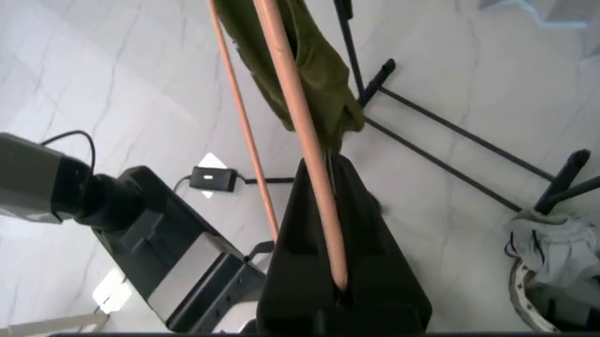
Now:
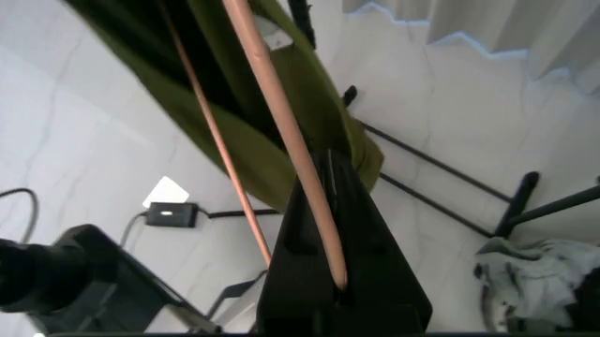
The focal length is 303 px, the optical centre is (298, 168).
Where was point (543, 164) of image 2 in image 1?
[592, 142]
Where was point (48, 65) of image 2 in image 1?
[109, 42]
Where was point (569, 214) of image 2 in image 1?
out of view
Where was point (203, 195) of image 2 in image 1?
[241, 163]
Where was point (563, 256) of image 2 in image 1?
[593, 223]
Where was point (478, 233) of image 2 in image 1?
[513, 210]
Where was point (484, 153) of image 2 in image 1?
[527, 130]
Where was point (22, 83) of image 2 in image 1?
[88, 59]
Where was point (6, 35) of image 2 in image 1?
[75, 16]
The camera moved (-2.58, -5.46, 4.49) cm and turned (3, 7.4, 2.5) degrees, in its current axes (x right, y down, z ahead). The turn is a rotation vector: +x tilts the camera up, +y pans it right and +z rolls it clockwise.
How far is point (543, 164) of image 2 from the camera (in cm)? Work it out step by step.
Same point in image 1: (592, 142)
Lens distortion: too large to triangulate
Estimated depth ≈ 103.0 cm
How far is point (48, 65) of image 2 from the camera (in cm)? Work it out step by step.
Same point in image 1: (109, 42)
Lens distortion: too large to triangulate
Estimated depth ≈ 182.6 cm
